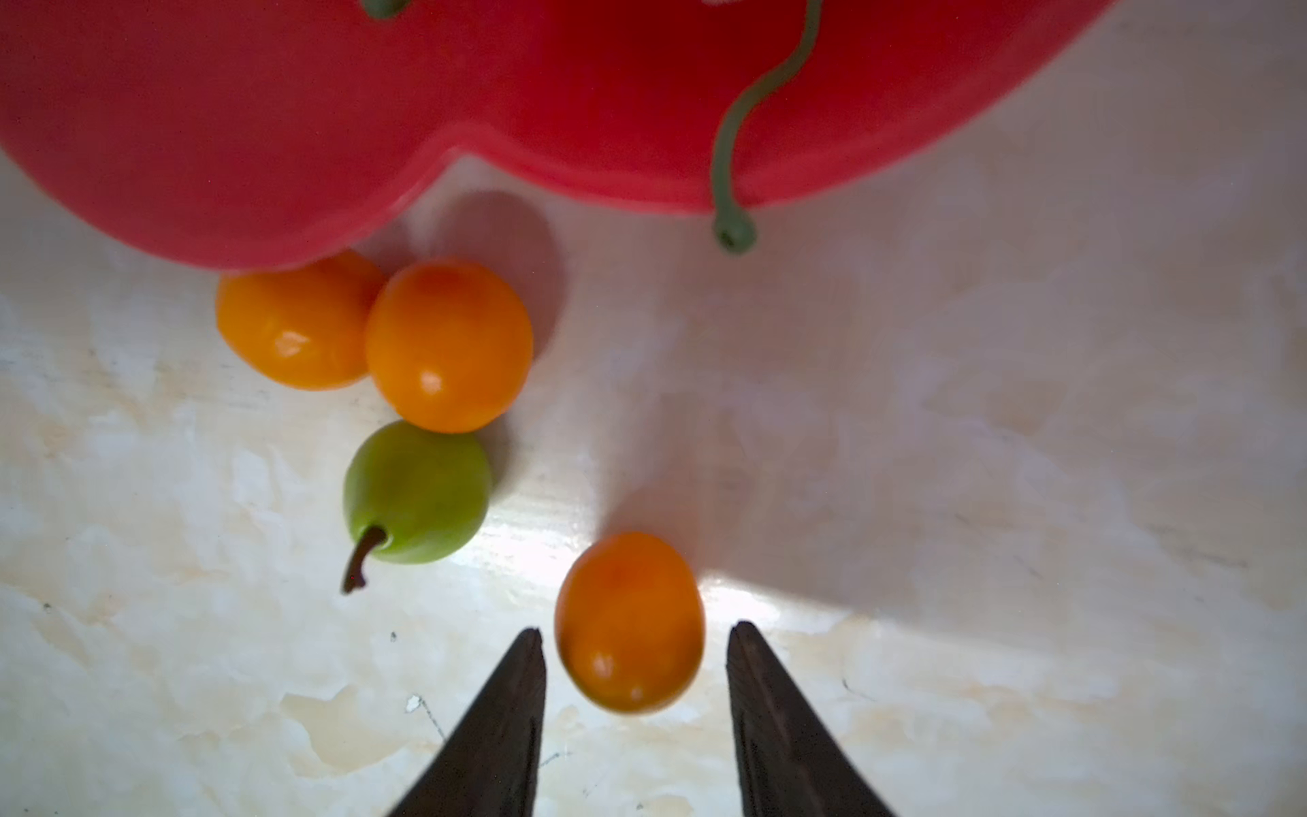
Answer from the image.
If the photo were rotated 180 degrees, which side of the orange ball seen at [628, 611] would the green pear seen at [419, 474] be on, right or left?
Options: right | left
right
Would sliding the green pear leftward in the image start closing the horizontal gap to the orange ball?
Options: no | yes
no
